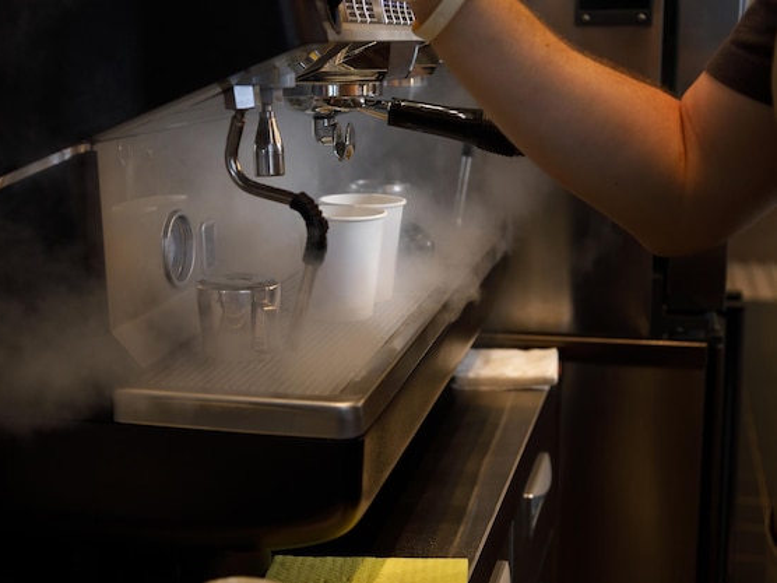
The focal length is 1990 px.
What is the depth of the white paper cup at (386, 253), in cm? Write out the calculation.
Opposite edges: (326, 194), (387, 300)
Actual size: about 13.7 cm
Apparent size = sqrt((387 - 326)^2 + (300 - 194)^2) = 122 px
Distance = focal length * actual size / apparent size = 1990 * 13.7 / 122 = 223.5 cm
